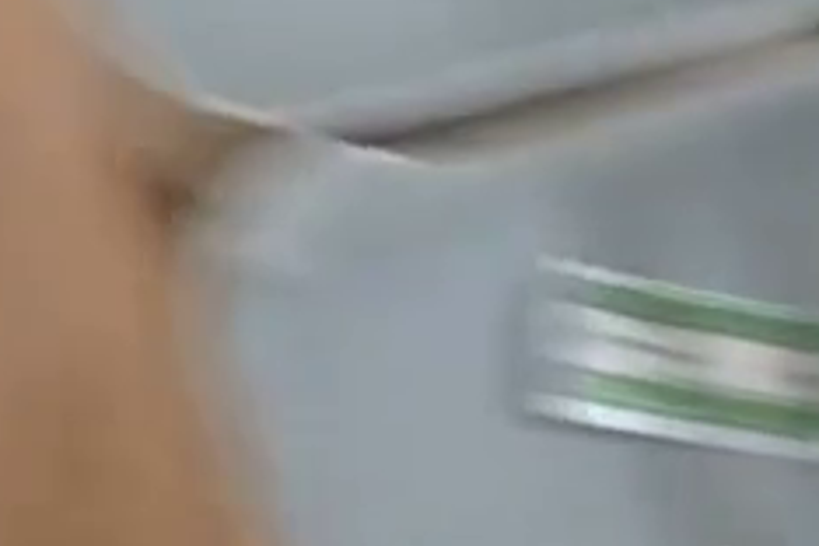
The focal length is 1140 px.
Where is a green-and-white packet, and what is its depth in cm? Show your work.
Position in the image: (708, 358)
Endpoints: (706, 447), (736, 296)
Apparent span = sqrt((736 - 706)**2 + (447 - 296)**2) = 154 px
Physical span ~ 3.4 cm
Distance = focal length * physical span / apparent span = 1140 * 3.4 / 154 = 25.2 cm
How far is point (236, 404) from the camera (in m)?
0.215
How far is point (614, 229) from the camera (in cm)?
24.4
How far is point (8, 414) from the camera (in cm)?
20.1
